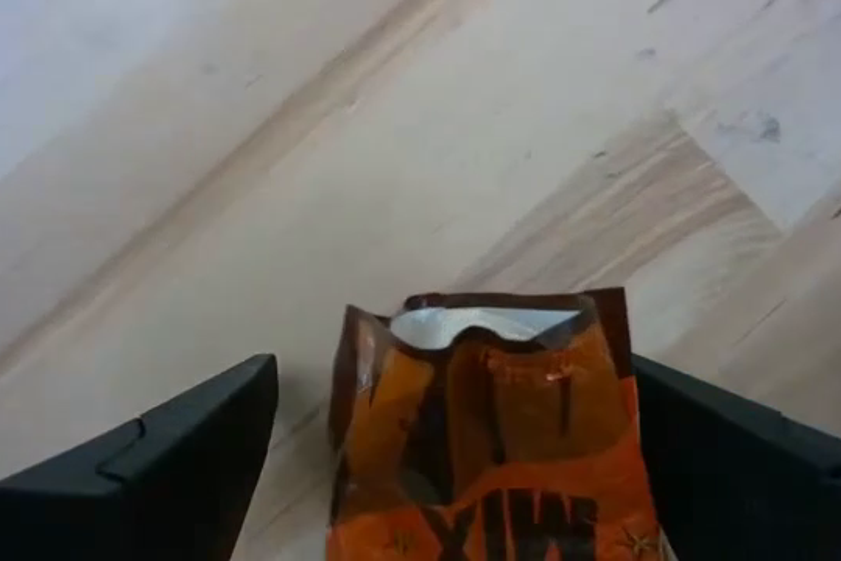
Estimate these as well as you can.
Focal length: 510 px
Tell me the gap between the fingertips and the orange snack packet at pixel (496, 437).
3.3 cm.
